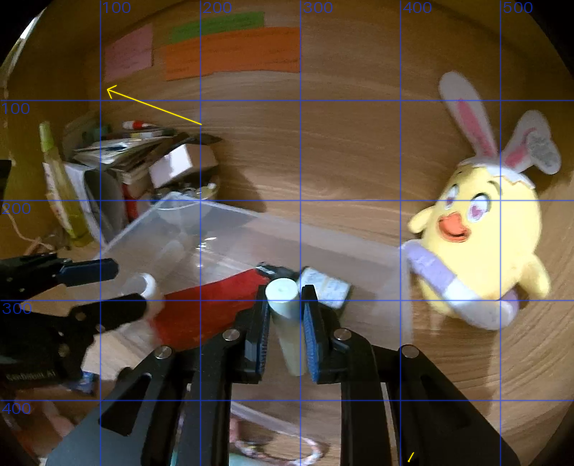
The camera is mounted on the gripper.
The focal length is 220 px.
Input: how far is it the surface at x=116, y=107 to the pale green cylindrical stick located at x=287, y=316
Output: 469 millimeters
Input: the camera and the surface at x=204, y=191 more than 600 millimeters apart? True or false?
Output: False
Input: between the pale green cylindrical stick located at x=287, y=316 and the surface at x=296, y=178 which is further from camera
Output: The surface at x=296, y=178
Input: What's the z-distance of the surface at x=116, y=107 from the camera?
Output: 280 millimeters
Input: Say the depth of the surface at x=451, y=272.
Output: 151 millimeters
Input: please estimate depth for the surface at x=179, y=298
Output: 185 millimeters
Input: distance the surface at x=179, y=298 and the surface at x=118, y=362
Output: 102 millimeters
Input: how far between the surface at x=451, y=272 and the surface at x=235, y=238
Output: 221 millimeters
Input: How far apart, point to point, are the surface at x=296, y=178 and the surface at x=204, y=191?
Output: 127 millimeters
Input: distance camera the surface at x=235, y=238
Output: 239 millimeters
